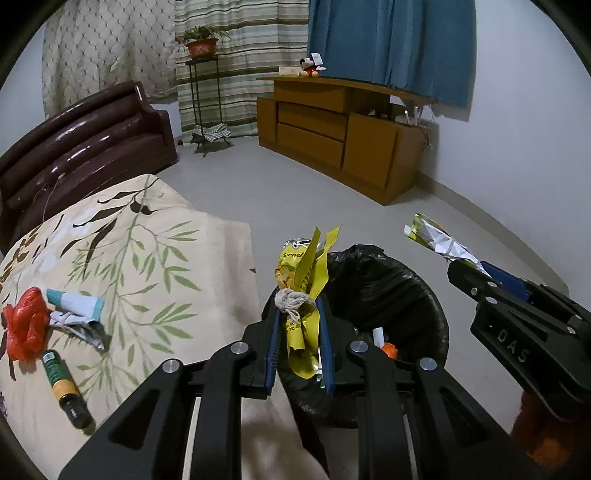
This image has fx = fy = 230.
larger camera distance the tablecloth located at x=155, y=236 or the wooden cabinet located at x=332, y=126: The wooden cabinet.
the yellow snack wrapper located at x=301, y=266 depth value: 120 millimetres.
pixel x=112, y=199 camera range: 284 millimetres.
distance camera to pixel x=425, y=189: 1496 millimetres.
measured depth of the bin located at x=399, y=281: 309 millimetres.
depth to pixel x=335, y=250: 1029 millimetres.
